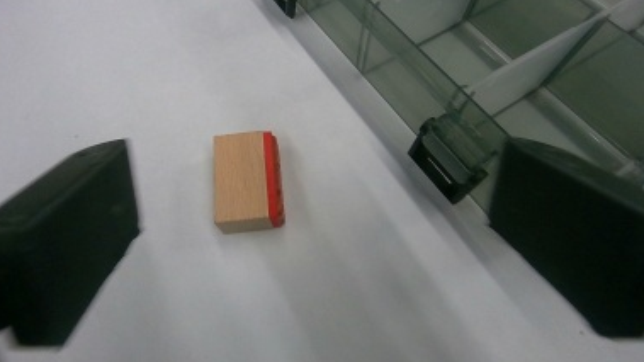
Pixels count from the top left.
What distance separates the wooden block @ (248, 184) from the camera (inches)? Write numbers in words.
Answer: Five inches.
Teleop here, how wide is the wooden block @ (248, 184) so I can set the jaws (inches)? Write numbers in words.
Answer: One inch.
